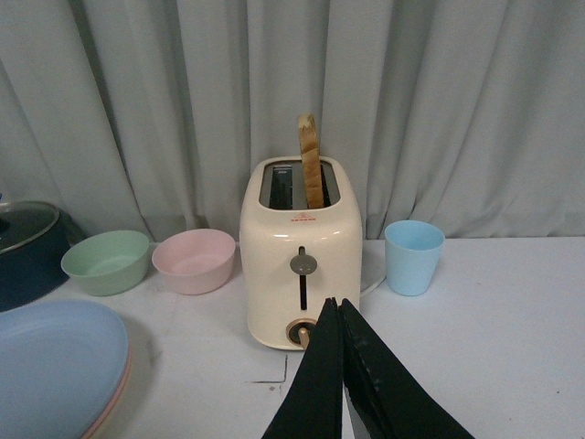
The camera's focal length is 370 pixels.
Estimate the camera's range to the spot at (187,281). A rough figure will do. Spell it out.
nineteen inches
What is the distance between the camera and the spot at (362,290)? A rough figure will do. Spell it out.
twenty inches
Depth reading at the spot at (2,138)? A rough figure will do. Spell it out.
twenty inches
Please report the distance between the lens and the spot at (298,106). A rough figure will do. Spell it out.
eighteen inches
